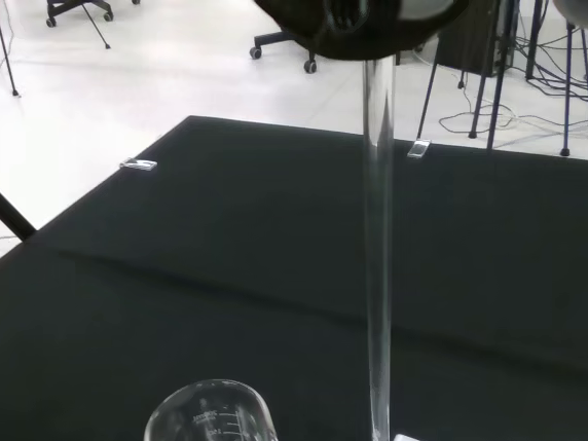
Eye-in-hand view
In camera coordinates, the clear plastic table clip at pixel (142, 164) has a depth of 0.80 m.
